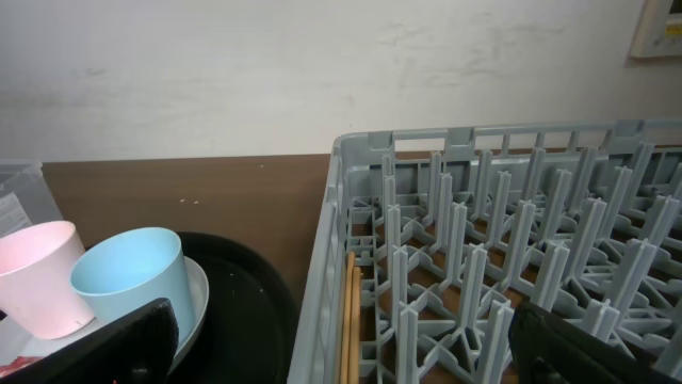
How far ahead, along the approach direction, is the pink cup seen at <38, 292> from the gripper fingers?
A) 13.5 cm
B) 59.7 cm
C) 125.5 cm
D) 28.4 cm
A
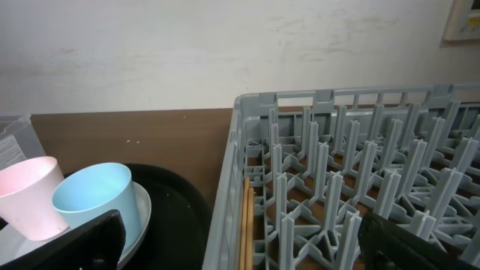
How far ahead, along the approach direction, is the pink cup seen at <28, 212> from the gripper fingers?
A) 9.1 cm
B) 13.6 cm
B
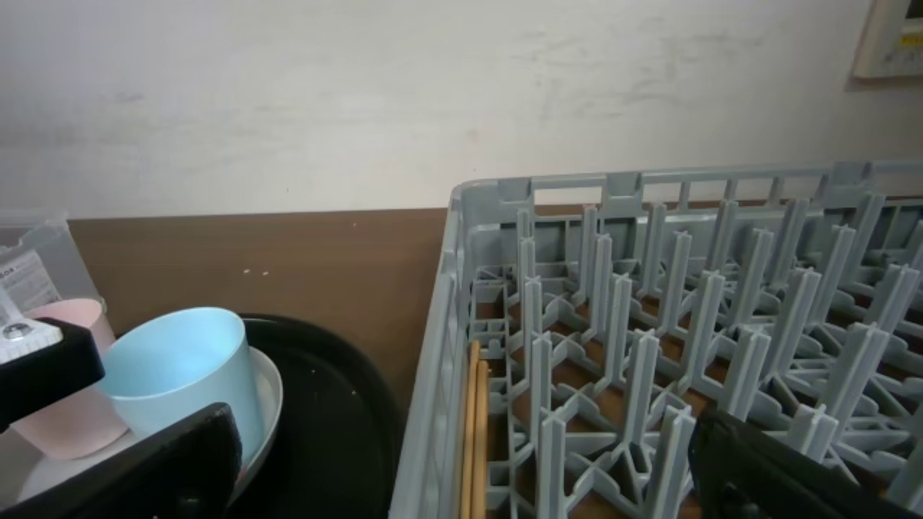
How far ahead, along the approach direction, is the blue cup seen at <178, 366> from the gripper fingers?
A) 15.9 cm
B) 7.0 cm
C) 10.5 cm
A
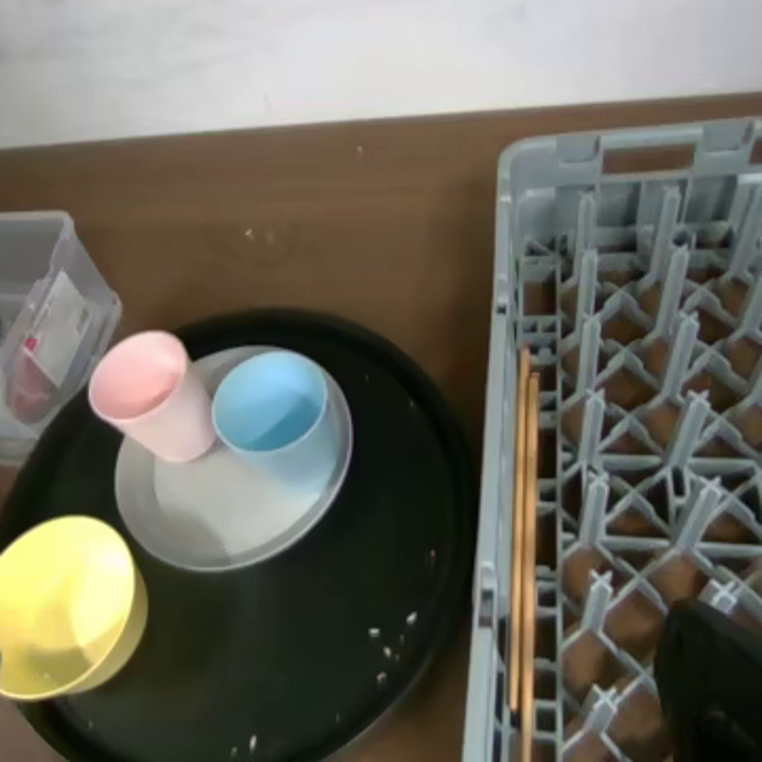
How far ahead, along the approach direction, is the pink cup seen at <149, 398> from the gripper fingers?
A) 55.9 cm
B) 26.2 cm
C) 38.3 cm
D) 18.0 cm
C
